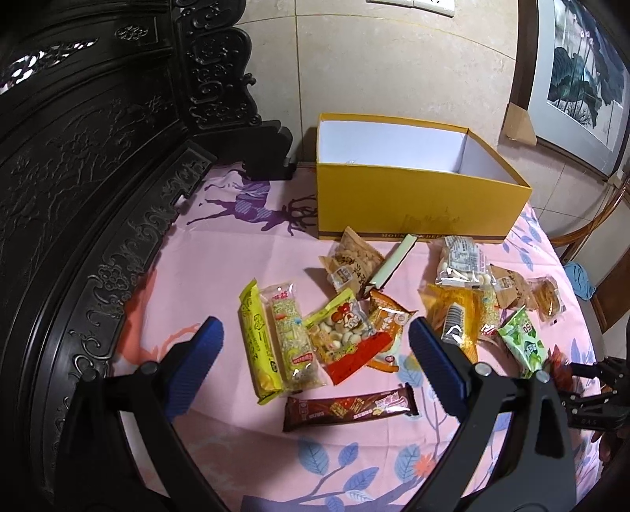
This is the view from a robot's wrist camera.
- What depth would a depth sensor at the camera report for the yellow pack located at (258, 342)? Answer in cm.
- It's 22.0 cm away.
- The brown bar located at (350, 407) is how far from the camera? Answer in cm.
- Approximately 18.2 cm.
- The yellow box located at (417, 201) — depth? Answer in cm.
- 28.0 cm.
